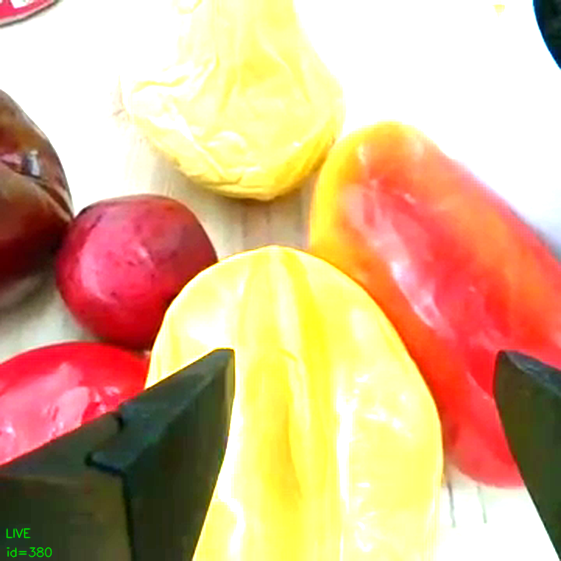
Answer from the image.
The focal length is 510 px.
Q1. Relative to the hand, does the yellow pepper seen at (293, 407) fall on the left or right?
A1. Should be left.

